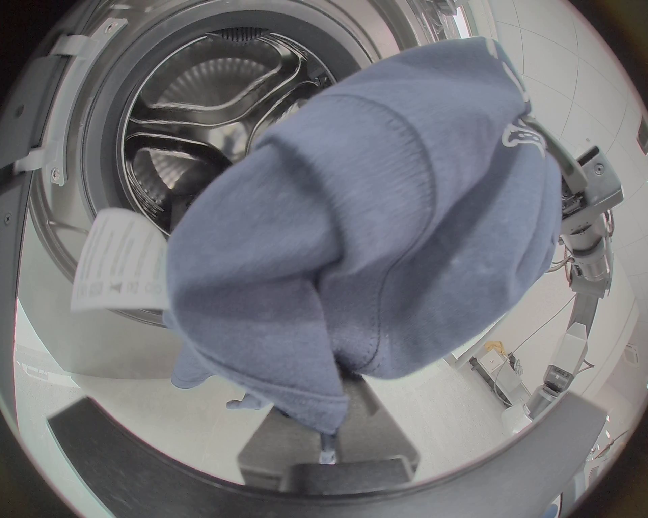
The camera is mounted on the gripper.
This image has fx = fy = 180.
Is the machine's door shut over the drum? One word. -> No
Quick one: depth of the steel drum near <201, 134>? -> 264 mm
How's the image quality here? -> Bright but slightly hazy, with strong fisheye distortion
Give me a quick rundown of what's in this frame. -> A bluish garment with a white care label fills the middle of the view, held up in front of an open front-loading washer or dryer with a metal drum. A robotic arm is visible on the right, with its gripper at the fabric. Behind it are a light floor, white tiled wall and some equipment with cables.
